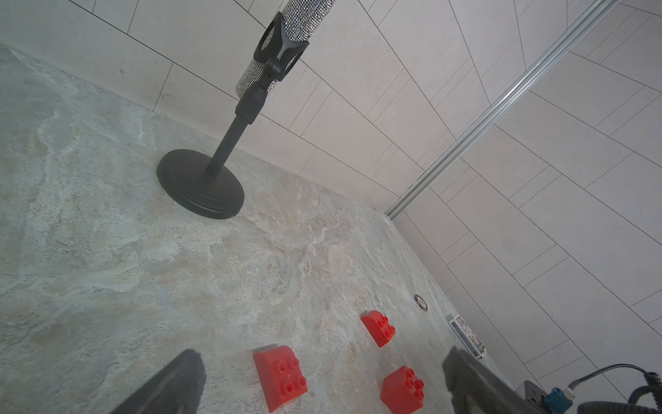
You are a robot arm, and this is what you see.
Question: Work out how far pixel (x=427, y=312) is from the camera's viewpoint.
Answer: around 54.7 cm

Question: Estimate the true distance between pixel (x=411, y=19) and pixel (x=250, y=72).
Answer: around 35.8 cm

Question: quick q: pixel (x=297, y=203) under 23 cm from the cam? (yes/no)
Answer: no

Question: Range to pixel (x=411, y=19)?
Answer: around 49.0 cm

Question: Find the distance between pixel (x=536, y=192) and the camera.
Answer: around 69.6 cm

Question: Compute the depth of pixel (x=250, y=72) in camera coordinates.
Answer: around 30.0 cm

